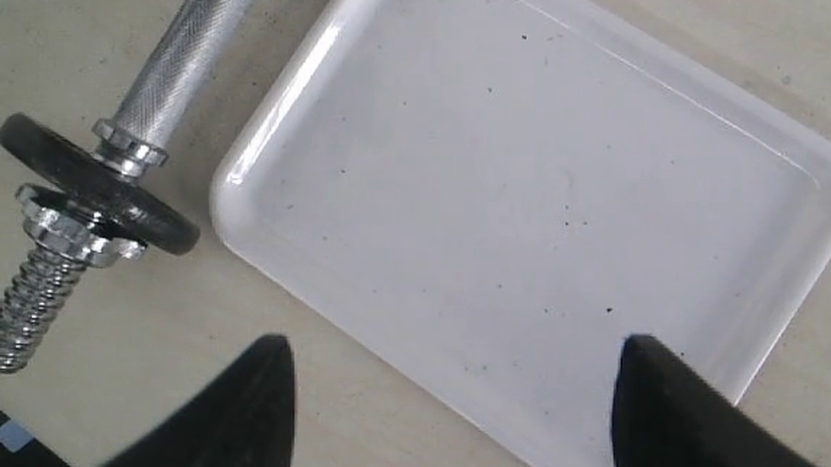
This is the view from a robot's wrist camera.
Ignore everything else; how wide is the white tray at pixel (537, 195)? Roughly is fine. approximately 27cm
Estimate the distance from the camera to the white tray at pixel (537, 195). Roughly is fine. approximately 35cm
